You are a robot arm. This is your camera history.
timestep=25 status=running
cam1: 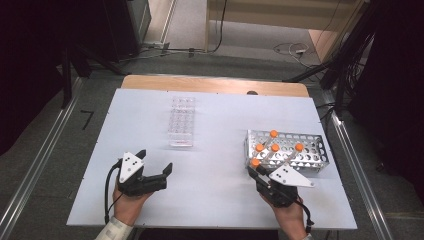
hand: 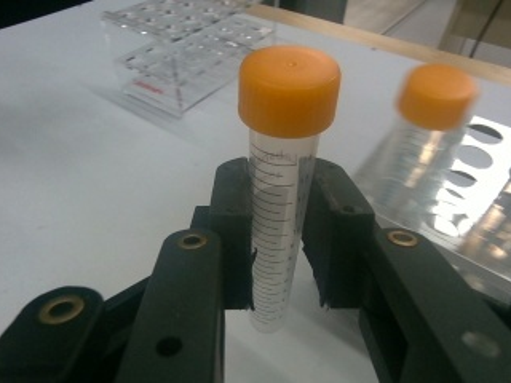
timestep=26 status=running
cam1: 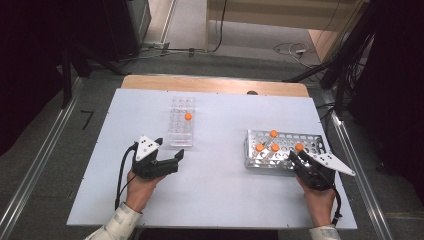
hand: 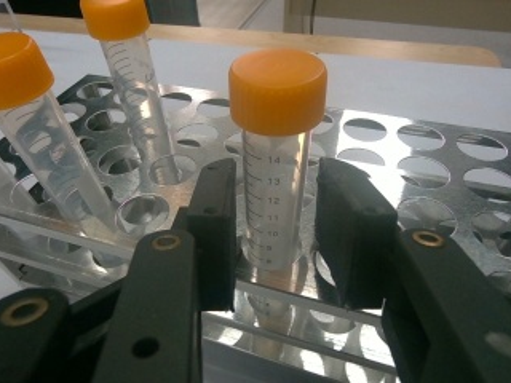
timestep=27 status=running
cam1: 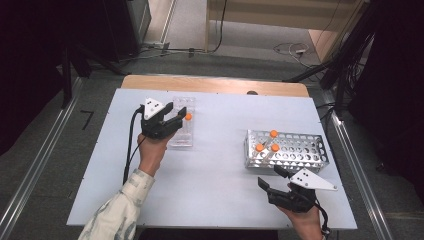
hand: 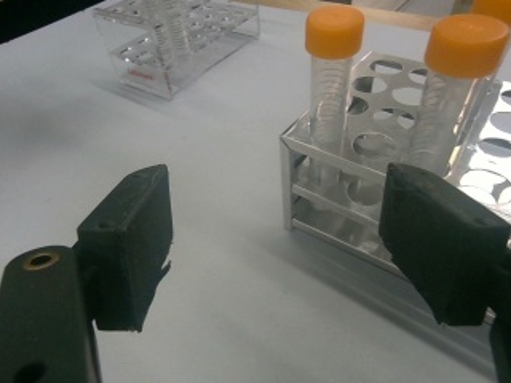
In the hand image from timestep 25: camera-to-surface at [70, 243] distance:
21.2 cm
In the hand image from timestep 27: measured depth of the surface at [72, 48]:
43.6 cm
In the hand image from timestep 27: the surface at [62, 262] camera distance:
6.7 cm
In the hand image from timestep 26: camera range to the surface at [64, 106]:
17.3 cm
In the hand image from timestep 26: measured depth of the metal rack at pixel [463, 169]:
13.1 cm
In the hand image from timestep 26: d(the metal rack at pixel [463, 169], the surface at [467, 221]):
3.0 cm
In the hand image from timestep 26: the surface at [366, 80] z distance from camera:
32.9 cm
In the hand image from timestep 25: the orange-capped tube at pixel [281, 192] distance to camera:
8.4 cm
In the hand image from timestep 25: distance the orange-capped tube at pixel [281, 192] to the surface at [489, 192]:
11.5 cm
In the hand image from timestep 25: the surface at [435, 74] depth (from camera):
10.6 cm
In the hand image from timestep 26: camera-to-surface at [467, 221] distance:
11.0 cm
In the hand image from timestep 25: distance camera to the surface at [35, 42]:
40.5 cm
